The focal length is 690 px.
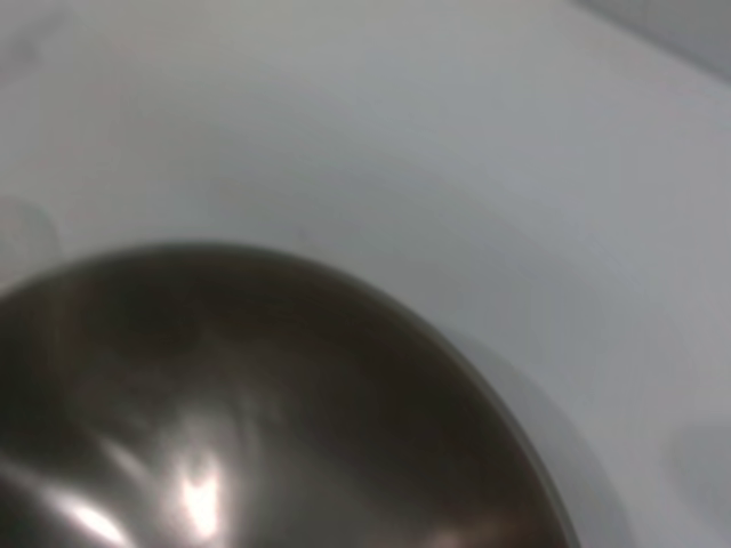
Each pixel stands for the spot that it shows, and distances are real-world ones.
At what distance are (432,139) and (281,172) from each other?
0.076 metres

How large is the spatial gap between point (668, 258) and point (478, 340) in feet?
0.318

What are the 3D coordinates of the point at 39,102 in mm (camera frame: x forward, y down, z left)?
(354, -88, 169)

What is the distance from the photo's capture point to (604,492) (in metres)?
0.265

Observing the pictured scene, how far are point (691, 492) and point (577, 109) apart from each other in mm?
188

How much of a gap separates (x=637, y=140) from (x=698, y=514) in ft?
0.576

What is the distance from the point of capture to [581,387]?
285 millimetres

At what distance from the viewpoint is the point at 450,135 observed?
0.341m

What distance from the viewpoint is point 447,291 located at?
303 millimetres

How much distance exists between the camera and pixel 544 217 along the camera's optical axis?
32.1 cm

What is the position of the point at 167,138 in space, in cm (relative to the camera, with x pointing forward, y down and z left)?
(34.0, -6.7, 10.1)

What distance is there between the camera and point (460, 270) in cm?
30.8

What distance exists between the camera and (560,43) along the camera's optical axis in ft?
1.214

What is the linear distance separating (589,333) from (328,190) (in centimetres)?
13.3

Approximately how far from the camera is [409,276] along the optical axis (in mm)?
306

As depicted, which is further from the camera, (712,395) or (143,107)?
(143,107)

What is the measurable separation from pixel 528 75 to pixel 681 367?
16.5cm

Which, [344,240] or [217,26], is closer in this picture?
[344,240]

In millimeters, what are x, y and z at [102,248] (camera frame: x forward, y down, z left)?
(310, -12, 120)

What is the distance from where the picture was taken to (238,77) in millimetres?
357
